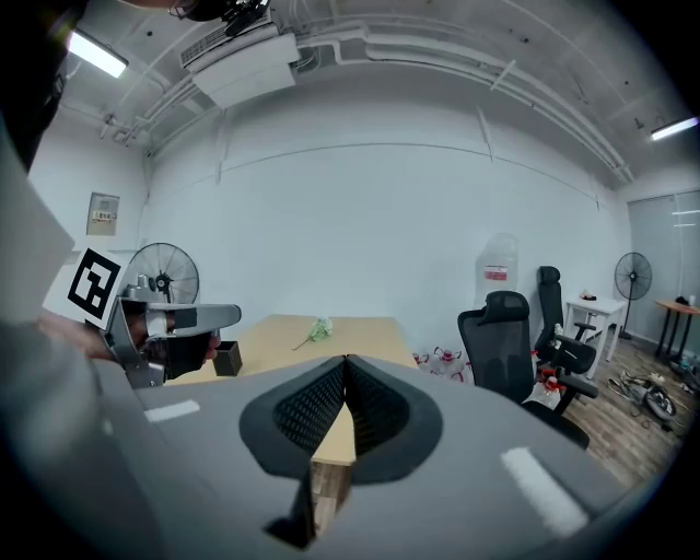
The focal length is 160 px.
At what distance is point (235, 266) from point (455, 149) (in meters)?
2.41

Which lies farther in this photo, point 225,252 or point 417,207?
point 225,252

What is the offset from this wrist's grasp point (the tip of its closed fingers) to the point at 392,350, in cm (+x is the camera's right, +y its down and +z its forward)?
(24.9, 36.3, 72.5)

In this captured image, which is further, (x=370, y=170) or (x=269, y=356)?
(x=370, y=170)

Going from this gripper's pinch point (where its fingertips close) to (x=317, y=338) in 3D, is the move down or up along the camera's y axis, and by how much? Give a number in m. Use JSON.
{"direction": "down", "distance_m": 0.345}

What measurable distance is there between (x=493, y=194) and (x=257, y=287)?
2399 mm

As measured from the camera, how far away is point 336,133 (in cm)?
129.3

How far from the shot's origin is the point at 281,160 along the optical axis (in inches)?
53.32

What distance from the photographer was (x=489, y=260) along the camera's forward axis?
1128mm

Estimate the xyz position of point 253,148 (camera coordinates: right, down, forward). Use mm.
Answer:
(-1005, -1341, 1378)

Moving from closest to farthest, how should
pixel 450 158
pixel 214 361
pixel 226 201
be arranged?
pixel 214 361 < pixel 450 158 < pixel 226 201

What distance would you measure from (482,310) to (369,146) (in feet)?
5.17

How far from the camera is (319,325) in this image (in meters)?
1.00

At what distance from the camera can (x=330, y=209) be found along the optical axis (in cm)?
133.5

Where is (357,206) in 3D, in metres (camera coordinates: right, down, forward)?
(0.081, -0.558, 1.313)

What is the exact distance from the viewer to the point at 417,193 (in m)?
1.25

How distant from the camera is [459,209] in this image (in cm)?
122.1

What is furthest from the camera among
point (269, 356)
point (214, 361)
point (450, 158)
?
point (450, 158)

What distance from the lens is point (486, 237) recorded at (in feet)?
3.95

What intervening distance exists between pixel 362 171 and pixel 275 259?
42.92 inches

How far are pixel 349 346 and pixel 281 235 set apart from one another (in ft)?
3.52

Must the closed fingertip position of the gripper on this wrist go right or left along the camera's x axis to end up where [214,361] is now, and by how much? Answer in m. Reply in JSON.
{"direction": "left", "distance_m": 0.551}

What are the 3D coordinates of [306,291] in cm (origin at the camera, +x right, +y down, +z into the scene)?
(-34.7, 15.3, 138.8)

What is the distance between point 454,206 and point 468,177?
1.158 feet

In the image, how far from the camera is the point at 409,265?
1.29 metres

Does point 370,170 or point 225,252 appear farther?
point 225,252

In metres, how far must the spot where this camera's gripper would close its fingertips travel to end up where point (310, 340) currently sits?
0.95
